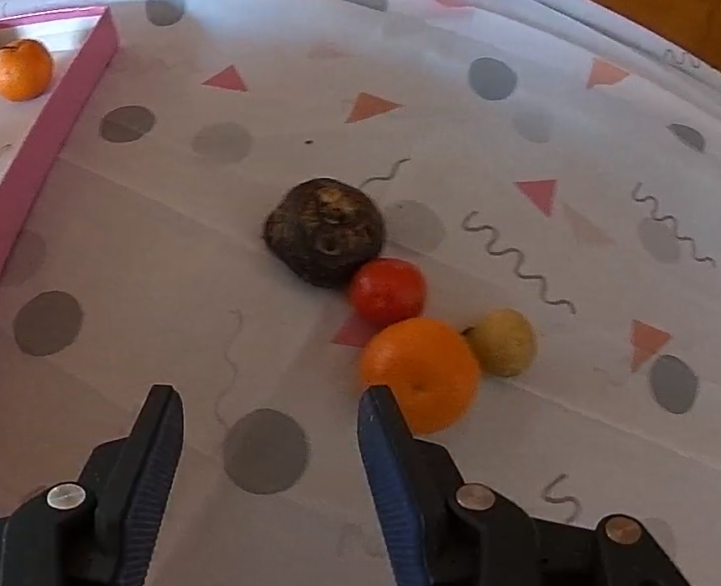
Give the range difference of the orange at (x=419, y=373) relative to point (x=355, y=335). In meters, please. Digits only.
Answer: -0.037
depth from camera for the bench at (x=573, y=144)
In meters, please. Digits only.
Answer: 0.287
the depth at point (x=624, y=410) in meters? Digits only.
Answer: 0.206
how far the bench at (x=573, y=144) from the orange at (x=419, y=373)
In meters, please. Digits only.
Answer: 0.197
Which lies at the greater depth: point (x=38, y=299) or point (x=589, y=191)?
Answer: point (x=589, y=191)
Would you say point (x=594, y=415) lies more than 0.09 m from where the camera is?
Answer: Yes.
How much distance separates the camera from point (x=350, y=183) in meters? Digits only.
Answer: 0.249
